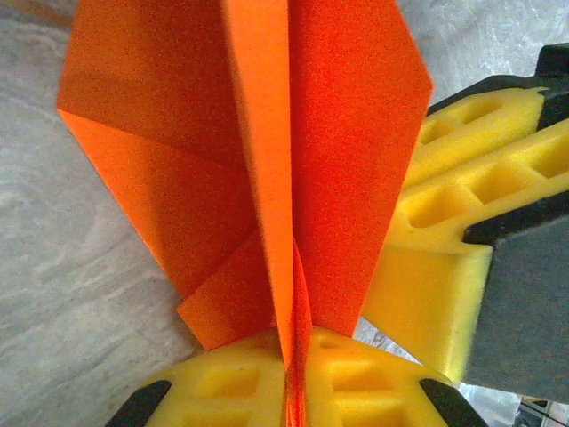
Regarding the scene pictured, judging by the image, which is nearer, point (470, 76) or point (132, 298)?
point (132, 298)

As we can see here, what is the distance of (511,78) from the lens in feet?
0.319

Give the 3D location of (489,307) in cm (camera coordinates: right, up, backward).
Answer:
(3.6, -1.7, -6.1)

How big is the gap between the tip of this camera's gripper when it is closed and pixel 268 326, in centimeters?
1.6

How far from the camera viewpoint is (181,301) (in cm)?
7.7

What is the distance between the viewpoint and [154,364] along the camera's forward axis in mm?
75

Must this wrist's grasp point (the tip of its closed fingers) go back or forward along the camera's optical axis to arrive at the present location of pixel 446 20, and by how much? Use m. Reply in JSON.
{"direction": "forward", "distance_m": 0.051}

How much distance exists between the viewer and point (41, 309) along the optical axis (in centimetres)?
5.8

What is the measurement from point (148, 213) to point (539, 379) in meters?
0.085

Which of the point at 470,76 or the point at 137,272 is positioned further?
the point at 470,76

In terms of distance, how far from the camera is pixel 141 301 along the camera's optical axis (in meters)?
0.070

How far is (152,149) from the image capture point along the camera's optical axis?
0.208 ft

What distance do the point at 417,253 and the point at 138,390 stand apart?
0.184ft

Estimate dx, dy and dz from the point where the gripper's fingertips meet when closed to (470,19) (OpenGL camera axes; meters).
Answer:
(0.084, 0.126, -0.068)

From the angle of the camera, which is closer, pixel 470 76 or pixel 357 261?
pixel 357 261

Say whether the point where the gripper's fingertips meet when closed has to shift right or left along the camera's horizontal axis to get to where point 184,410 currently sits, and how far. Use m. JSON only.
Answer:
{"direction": "left", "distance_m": 0.018}

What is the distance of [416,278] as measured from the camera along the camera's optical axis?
0.066 metres

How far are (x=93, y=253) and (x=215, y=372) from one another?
3.2 centimetres

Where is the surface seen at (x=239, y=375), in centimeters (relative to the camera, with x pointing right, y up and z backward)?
(-1.0, -3.2, -6.9)

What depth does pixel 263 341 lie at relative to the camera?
3.11 inches

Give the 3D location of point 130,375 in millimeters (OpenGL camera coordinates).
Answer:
(-33, -34, -72)

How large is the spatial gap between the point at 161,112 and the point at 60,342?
0.146 ft

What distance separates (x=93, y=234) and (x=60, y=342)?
0.020 m

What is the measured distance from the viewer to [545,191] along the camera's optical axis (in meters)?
0.059

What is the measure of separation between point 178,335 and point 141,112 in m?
0.049
